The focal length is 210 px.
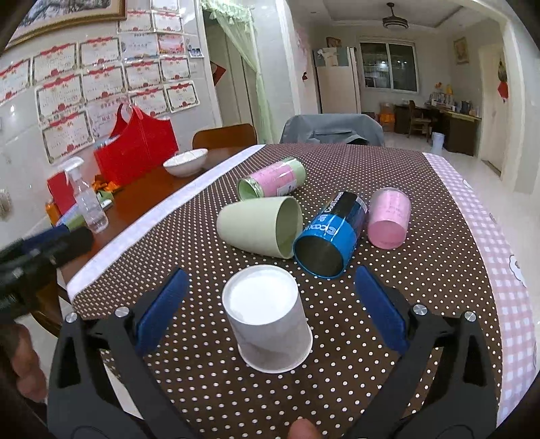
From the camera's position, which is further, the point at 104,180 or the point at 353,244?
the point at 104,180

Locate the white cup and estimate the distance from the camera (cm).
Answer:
(267, 317), 11.6 cm

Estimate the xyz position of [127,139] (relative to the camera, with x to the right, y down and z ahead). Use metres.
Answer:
(-0.626, -0.301, 0.713)

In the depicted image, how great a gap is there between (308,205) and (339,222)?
160 mm

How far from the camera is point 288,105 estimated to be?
2.175 meters

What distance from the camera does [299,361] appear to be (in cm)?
14.9

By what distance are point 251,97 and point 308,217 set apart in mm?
2258

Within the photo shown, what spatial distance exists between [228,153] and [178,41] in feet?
3.482

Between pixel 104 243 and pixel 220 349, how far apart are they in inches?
15.65

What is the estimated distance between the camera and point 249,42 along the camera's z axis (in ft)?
5.607

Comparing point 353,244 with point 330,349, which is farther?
point 353,244

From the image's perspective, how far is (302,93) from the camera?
7.487 feet

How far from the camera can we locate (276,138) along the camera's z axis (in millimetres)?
2413

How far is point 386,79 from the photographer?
3.396 m

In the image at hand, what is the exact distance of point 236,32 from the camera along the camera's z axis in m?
1.483

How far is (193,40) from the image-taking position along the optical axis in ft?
3.630

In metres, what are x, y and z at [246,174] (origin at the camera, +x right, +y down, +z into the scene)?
(-0.068, -0.094, 0.562)
